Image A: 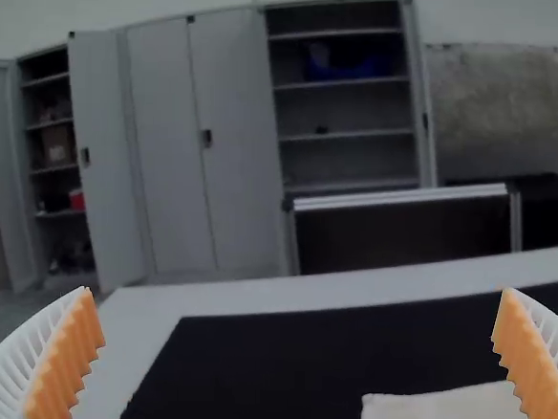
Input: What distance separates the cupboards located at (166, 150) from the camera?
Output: 3.53 metres
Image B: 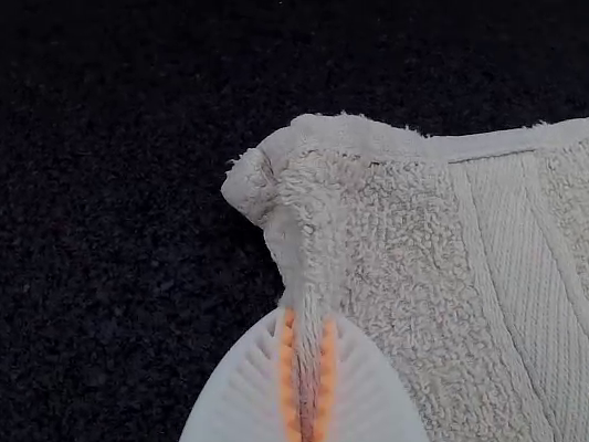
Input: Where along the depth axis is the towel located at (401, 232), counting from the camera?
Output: 0.13 metres
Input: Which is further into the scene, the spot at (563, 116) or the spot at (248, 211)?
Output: the spot at (563, 116)
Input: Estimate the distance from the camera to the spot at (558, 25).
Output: 0.17 metres
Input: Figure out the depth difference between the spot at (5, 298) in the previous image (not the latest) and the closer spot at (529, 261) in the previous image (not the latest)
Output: 2.45 metres
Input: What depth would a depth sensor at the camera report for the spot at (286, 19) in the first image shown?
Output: 3.52 metres
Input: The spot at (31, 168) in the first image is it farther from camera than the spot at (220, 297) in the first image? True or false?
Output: true
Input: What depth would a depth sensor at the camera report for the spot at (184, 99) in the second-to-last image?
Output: 3.45 metres
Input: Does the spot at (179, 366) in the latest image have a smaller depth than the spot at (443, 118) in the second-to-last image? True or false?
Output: true
